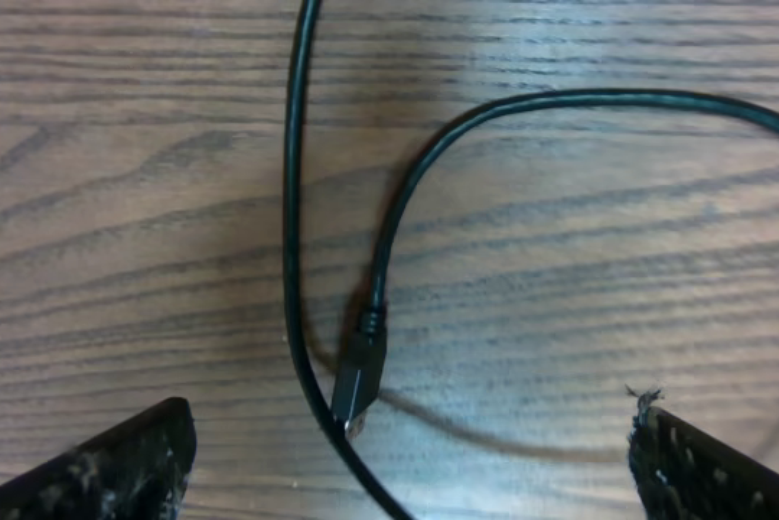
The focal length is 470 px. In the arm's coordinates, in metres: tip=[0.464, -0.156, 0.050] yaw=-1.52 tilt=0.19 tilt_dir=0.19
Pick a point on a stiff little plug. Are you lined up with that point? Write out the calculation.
Stiff little plug: pixel (357, 383)
Going straight down, the gripper lands at: (420, 322)
Offset right in the image: about -0.019 m
Offset up in the image: about -0.013 m
Image right, in the arm's axes = (cos(yaw), sin(yaw)) = (cos(-1.52), sin(-1.52)) = (0.051, -0.999)
Image up, in the arm's axes = (-sin(yaw), cos(yaw)) = (0.999, 0.051)
Move = offset right * image right + offset up * image up = -0.019 * (0.051, -0.999) + (-0.013) * (0.999, 0.051) = (-0.014, 0.018) m
Goal = tip + move = (0.464, -0.156) + (-0.014, 0.018) = (0.450, -0.138) m
Length of the move = sqrt((-0.014)^2 + 0.018^2) = 0.023 m
Lined up (within 0.02 m)? 0.023 >= 0.02, so no
